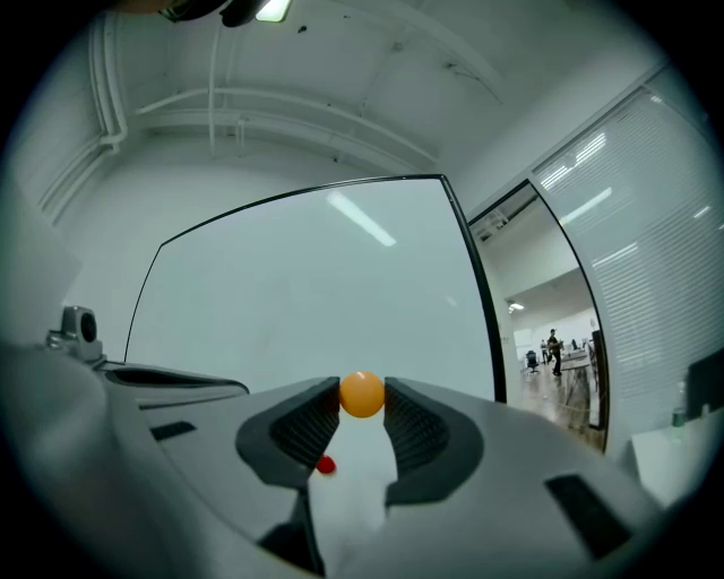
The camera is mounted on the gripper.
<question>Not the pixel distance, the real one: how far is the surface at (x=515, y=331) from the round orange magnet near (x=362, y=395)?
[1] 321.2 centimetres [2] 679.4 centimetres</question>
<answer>1</answer>
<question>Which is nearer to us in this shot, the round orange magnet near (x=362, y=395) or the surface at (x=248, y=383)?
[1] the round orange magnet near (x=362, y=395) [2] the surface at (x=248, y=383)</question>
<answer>1</answer>
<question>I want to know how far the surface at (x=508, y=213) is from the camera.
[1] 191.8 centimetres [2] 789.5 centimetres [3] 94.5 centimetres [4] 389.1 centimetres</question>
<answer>1</answer>
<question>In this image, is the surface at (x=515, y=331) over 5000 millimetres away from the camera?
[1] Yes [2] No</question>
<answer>2</answer>
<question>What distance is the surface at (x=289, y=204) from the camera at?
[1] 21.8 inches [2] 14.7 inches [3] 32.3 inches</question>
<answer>2</answer>
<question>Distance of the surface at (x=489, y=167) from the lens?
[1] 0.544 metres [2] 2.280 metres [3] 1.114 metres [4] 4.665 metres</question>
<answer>3</answer>
